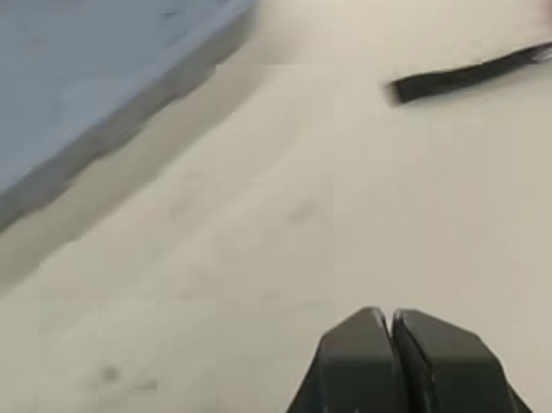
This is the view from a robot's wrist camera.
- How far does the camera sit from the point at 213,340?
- 0.180 m
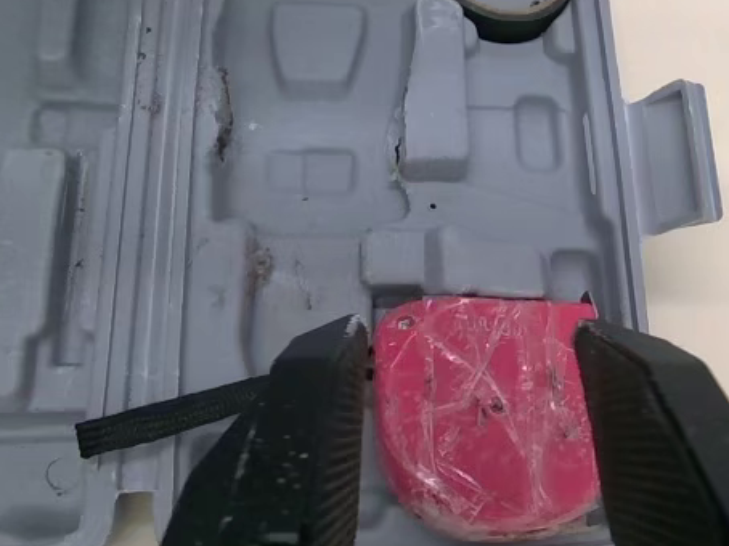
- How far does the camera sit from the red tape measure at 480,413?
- 0.144 m
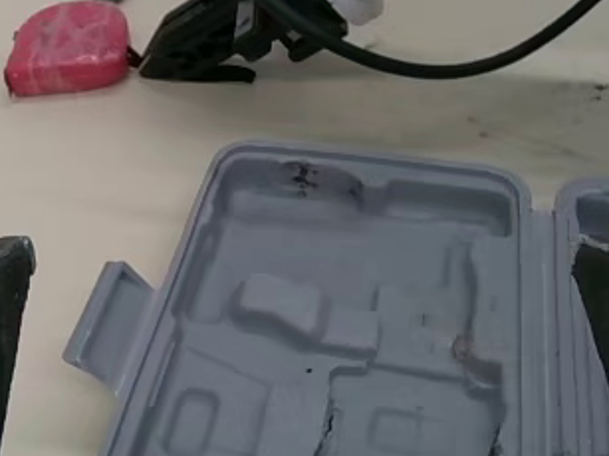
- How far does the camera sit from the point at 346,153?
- 0.301 m
